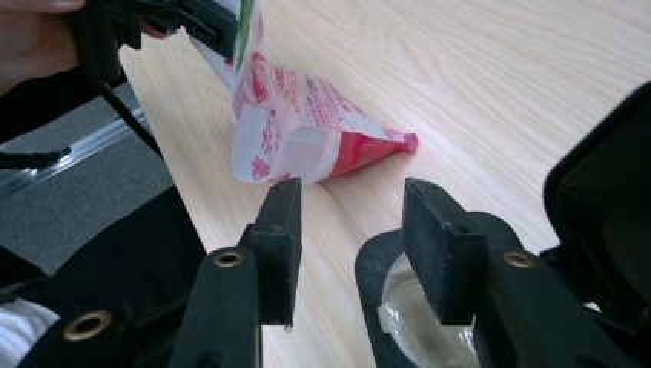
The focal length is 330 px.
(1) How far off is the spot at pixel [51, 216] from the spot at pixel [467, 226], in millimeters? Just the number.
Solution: 1382
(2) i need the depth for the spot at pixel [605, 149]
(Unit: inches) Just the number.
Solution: 4.3
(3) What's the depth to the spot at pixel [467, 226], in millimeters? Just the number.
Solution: 76
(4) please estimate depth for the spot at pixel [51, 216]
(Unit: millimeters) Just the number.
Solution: 1090
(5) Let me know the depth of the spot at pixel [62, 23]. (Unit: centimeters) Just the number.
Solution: 20.7
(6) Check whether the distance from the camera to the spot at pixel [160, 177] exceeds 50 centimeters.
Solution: yes
